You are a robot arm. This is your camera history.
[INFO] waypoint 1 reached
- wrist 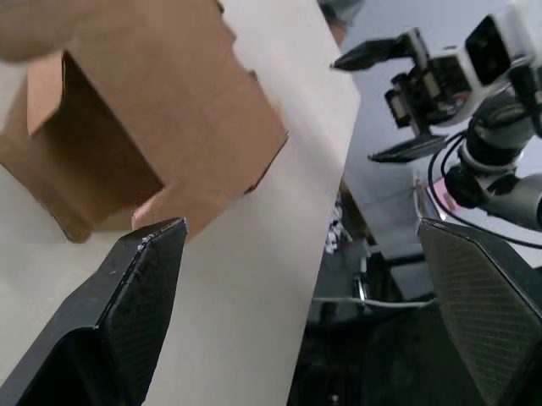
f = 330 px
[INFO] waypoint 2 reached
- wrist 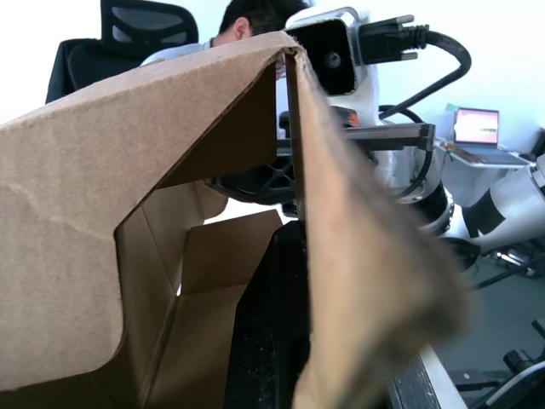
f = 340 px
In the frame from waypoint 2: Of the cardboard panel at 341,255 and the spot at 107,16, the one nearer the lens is the cardboard panel at 341,255.
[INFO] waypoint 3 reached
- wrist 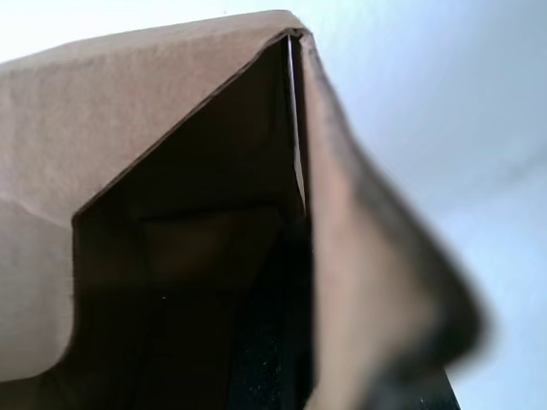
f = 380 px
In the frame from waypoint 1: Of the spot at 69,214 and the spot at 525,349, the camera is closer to the spot at 525,349.
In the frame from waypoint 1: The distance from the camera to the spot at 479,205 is 436 mm.
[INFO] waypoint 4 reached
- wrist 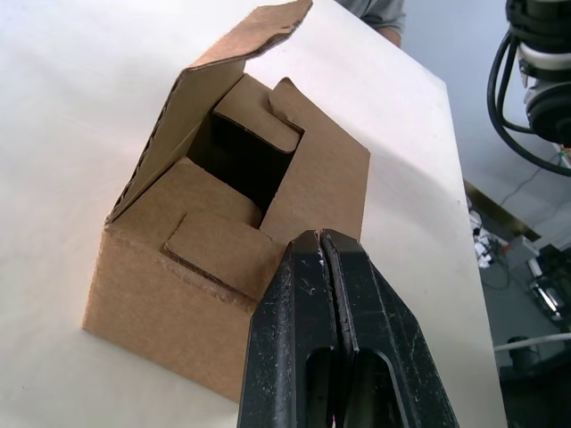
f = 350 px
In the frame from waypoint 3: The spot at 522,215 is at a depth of 178 mm.
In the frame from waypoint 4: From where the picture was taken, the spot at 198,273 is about 90 mm away.
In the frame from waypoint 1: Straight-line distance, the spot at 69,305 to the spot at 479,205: 489 mm.
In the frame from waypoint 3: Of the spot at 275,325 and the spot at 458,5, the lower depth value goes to the spot at 275,325.
